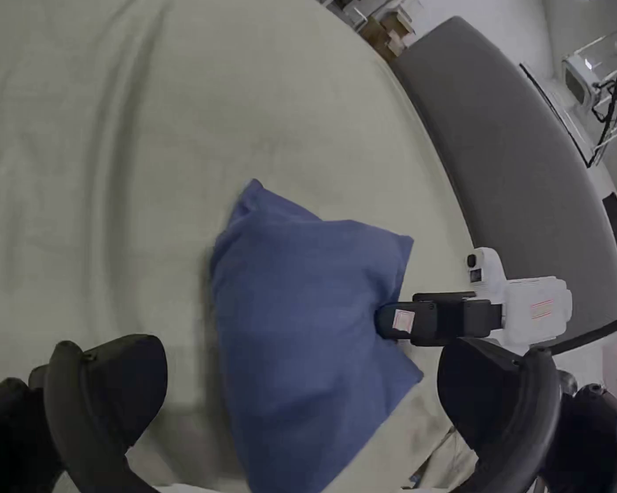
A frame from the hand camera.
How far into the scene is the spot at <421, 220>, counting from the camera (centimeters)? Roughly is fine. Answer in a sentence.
Seen from the camera, the spot at <421, 220> lies at a depth of 43 cm.
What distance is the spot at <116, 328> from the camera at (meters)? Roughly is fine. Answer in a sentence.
The spot at <116, 328> appears at a camera distance of 0.10 m.
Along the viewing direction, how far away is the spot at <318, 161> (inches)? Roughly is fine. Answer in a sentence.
The distance between the lens and the spot at <318, 161> is 10 in.
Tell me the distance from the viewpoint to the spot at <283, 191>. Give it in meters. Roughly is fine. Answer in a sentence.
The spot at <283, 191> appears at a camera distance of 0.21 m.
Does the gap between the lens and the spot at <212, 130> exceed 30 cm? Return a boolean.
false
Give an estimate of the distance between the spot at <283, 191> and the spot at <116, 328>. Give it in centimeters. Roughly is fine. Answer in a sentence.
Between the spot at <283, 191> and the spot at <116, 328>, the distance is 17 cm.
